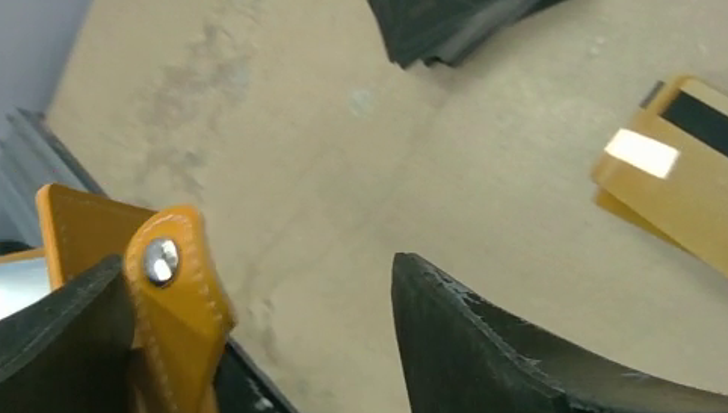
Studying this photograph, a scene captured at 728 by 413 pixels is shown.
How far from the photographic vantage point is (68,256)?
141 millimetres

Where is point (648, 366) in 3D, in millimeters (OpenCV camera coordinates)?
(119, 67, 302)

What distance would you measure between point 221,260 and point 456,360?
1.218 ft

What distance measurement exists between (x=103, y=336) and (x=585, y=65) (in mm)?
275

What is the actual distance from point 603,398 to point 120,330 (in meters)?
0.09

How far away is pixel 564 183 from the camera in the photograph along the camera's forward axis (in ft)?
1.07

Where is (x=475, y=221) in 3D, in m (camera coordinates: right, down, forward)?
(0.056, 0.007, 0.351)

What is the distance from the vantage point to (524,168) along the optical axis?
1.109ft

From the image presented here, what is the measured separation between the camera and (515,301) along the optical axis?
0.34 m

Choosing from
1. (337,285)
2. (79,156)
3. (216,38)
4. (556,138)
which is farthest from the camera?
(79,156)

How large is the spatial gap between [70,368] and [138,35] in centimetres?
49.6

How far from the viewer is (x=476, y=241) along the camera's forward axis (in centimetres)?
35.0

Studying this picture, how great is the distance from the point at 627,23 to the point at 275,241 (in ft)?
0.77

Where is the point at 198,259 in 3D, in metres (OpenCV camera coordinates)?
(-0.032, 0.010, 0.123)

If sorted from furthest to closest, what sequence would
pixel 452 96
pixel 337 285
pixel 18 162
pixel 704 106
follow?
pixel 18 162 → pixel 337 285 → pixel 452 96 → pixel 704 106

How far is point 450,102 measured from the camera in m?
0.36

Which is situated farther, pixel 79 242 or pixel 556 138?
pixel 556 138

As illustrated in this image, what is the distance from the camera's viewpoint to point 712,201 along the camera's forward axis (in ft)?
0.87

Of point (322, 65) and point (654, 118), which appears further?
point (322, 65)

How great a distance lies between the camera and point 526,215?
336 mm

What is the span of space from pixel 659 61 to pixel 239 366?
29.9cm

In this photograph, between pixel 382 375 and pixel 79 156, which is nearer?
pixel 382 375

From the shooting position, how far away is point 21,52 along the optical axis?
0.60m
